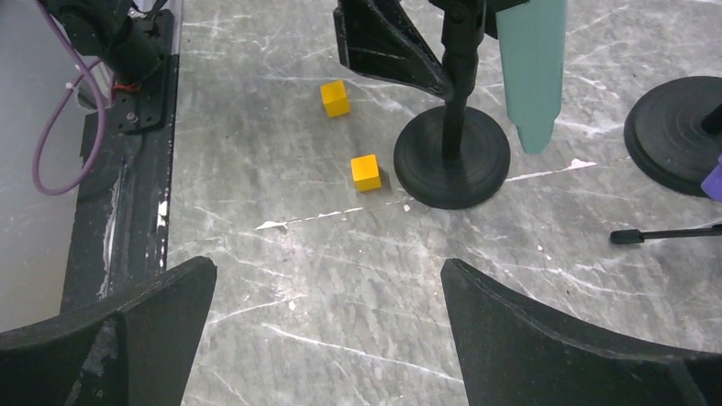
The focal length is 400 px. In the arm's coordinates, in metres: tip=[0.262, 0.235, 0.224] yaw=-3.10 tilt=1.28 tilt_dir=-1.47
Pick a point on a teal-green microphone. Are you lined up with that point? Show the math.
Teal-green microphone: pixel (531, 23)
Spot straight below the gripper: (385, 336)
Error right in the image ~ 0.100 m
Error up in the image ~ 0.127 m
Image right, in the arm's axes = (cos(yaw), sin(yaw)) = (cos(-3.10), sin(-3.10)) = (-0.999, -0.042)
Image up, in the arm's axes = (-sin(yaw), cos(yaw)) = (0.042, -0.999)
Move = error right * image right + error up * image up = 0.100 * (-0.999, -0.042) + 0.127 * (0.042, -0.999) = (-0.095, -0.131) m
New position = tip + move = (0.262, 0.235) + (-0.095, -0.131) = (0.167, 0.104) m
Length of the move = sqrt((-0.095)**2 + (-0.131)**2) = 0.162 m
Lined up (within 0.02 m)? 0.162 >= 0.02, so no
